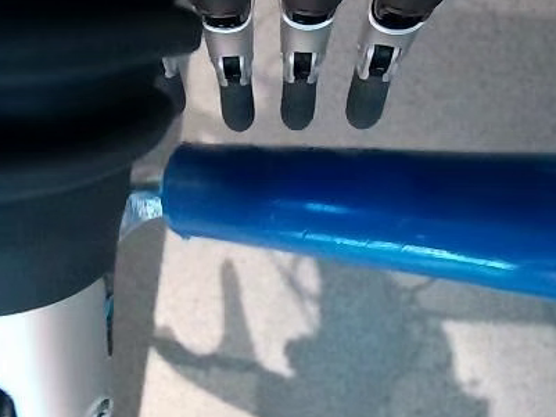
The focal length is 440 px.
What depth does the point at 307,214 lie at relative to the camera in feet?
0.442

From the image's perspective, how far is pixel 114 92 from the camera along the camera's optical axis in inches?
2.44

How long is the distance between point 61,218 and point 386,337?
0.370m

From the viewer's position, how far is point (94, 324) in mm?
99

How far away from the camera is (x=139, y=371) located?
43.5 centimetres

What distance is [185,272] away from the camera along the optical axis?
0.439 metres

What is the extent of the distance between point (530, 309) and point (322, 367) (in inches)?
7.18

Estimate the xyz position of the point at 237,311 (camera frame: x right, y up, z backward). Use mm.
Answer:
(-40, -101, -425)

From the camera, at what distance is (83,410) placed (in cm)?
10.5

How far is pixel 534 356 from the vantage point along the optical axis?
14.78 inches

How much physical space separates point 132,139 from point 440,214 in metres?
0.087

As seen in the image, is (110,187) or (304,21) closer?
(110,187)

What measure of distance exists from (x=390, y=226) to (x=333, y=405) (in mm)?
323

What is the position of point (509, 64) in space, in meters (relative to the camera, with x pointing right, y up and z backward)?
(0.210, 0.131, -0.418)

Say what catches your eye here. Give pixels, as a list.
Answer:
- blue handle (394, 218)

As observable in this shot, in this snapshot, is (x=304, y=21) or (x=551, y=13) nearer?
(x=304, y=21)

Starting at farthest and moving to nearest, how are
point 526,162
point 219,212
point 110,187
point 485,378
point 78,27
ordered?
point 485,378, point 219,212, point 526,162, point 110,187, point 78,27

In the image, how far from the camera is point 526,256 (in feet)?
0.371
